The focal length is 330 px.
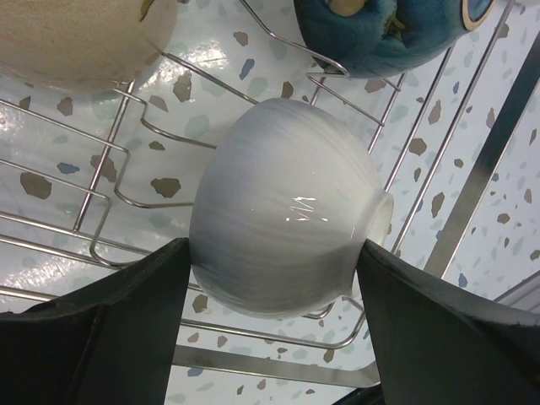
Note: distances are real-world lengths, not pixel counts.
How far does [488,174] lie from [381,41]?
0.321ft

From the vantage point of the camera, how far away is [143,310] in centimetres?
9.6

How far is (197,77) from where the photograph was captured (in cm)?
22.3

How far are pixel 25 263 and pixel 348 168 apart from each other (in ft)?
0.699

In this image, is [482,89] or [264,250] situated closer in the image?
[264,250]

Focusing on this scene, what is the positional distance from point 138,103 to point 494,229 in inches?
15.17

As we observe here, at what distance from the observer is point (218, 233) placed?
0.134m

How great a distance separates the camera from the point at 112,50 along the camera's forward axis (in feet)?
0.472

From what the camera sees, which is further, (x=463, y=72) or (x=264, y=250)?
(x=463, y=72)

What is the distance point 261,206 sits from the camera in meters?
0.130

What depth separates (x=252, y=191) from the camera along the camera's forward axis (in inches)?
5.15

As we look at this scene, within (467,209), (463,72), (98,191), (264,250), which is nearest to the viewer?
(264,250)

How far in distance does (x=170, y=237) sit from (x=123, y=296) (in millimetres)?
163

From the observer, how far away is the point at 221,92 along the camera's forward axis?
23.1cm

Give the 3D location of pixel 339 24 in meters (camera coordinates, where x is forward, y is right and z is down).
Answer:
(0.154, 0.029, -0.086)

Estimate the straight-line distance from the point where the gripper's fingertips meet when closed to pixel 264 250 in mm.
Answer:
20

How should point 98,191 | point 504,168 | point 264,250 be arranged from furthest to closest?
point 504,168 > point 98,191 > point 264,250

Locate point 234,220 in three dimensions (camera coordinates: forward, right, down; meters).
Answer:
(0.131, -0.017, 0.005)

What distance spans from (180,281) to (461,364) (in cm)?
9.9

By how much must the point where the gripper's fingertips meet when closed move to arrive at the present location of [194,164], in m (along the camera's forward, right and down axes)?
(0.087, -0.057, -0.048)

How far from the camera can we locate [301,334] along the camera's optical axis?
12.15 inches

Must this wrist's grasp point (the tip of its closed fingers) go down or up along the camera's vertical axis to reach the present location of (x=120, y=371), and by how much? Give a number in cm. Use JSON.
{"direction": "down", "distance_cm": 2.3}

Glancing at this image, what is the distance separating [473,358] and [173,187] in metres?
0.210

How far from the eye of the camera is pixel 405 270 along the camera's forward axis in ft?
0.342

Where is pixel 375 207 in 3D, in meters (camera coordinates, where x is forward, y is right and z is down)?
(0.139, 0.041, 0.000)

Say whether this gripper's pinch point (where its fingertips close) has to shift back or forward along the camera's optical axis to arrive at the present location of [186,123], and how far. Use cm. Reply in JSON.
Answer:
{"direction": "forward", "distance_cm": 7.8}

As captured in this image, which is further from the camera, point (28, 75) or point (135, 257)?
point (135, 257)
